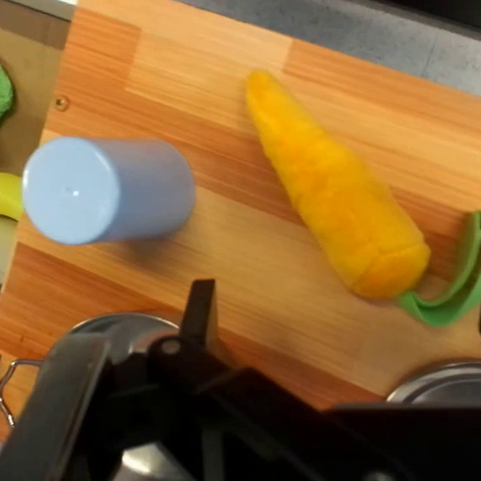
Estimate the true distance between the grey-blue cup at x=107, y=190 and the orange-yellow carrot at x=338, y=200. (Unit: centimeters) ~8.7 centimeters
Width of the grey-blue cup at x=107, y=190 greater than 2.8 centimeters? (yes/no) Yes
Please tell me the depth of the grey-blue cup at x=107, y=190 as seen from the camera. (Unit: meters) ~0.175 meters
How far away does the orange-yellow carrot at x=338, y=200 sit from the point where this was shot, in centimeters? ~19.3 centimeters
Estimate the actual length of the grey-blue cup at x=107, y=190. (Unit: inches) ~3.1 inches
